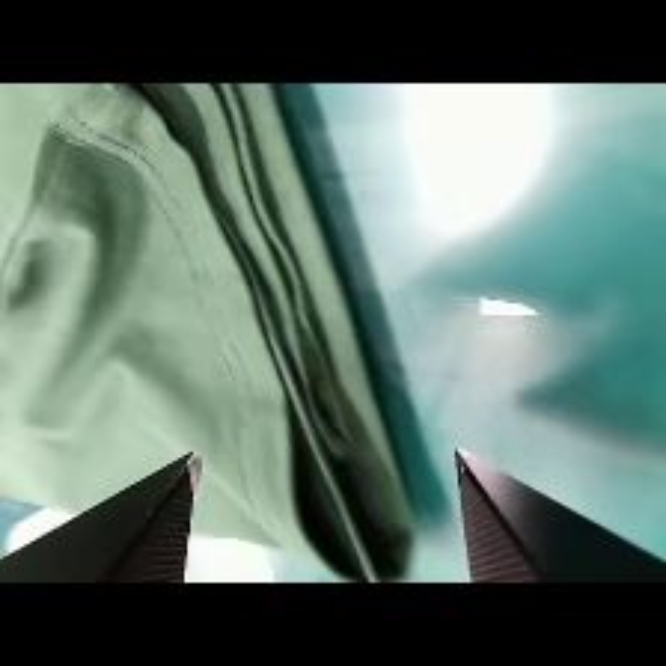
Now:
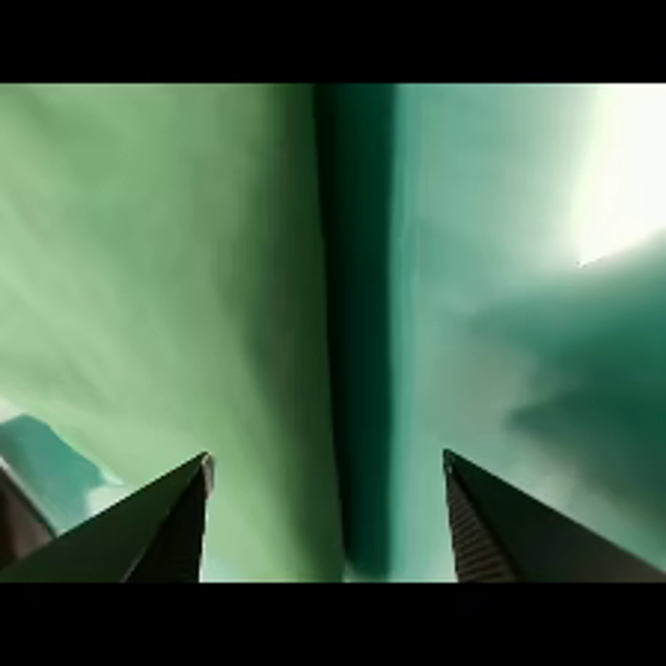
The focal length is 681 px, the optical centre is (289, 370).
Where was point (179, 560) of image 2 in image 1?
on the gripper
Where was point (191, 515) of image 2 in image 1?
on the gripper
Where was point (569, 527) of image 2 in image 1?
on the gripper
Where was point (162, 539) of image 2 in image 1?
on the gripper
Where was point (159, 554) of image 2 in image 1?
on the gripper
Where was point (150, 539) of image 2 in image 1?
on the gripper
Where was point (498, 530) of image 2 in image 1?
on the gripper
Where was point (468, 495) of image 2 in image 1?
on the gripper
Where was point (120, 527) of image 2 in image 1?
on the gripper
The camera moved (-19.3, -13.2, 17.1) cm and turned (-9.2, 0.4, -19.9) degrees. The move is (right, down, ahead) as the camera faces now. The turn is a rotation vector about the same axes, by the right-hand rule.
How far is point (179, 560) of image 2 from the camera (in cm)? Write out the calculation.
Match in image 1: it moves with the camera, so can't triangulate
Estimated depth ~ 14.3 cm
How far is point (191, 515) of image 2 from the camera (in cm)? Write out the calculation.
Match in image 1: it moves with the camera, so can't triangulate
Estimated depth ~ 15.0 cm
